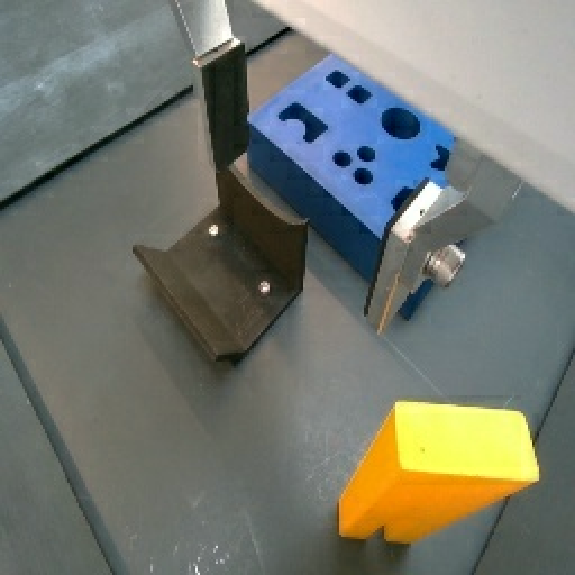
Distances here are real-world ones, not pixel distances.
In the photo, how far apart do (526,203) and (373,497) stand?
0.36 meters

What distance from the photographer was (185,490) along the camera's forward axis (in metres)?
0.26

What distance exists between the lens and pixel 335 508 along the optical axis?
0.26m

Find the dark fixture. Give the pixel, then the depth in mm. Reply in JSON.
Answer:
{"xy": [225, 275], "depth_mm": 343}

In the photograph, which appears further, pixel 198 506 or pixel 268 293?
pixel 268 293

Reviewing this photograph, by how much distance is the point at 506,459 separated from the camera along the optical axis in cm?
13.1

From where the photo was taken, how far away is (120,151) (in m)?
0.43

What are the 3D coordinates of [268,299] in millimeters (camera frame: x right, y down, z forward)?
(-12, 9, 332)

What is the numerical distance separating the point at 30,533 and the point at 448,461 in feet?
0.82

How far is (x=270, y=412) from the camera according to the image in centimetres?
29.2

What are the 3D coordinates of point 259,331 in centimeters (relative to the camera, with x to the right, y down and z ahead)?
(-1.9, 3.0, 31.7)

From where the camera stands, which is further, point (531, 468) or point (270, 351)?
point (270, 351)

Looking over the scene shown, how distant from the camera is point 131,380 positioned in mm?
301

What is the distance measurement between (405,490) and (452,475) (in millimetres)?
26

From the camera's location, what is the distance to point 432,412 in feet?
0.45

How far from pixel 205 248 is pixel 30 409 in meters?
0.18

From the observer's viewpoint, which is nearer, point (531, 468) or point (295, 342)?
point (531, 468)

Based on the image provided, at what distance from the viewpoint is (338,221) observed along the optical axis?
34.3 centimetres
